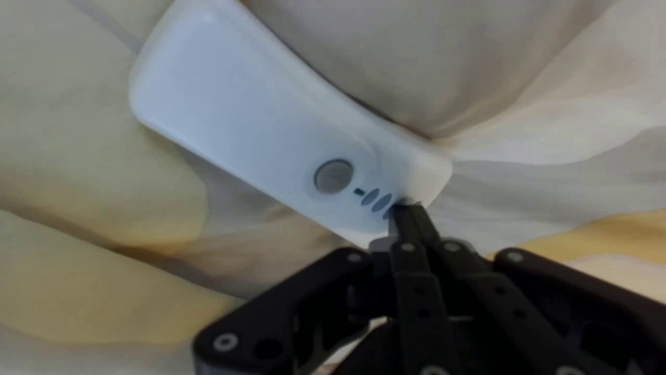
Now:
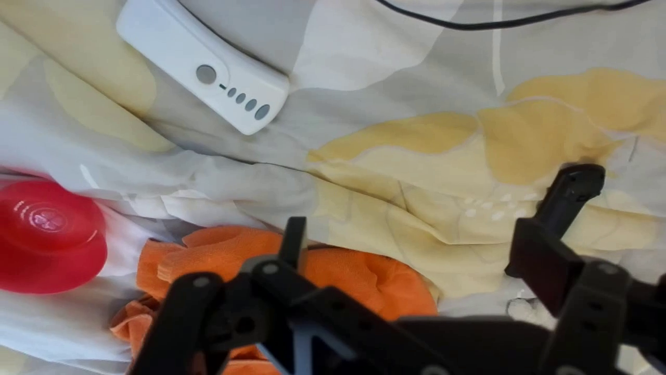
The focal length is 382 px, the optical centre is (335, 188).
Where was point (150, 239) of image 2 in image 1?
out of view
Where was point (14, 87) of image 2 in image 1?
out of view
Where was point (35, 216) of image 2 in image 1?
out of view
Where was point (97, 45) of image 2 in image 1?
[71, 141]
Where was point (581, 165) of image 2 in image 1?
out of view
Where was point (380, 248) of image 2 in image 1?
out of view
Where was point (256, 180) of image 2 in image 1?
hidden
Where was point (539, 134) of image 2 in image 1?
out of view
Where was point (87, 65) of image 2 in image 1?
[48, 188]
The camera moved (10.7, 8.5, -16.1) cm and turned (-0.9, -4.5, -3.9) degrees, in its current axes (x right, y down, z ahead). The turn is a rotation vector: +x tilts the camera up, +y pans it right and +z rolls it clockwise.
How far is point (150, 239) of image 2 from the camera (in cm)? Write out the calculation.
Match in image 1: out of view, so can't triangulate
Estimated depth ≈ 41.0 cm
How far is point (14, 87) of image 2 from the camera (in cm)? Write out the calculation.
Match in image 1: out of view, so can't triangulate
Estimated depth ≈ 26.4 cm
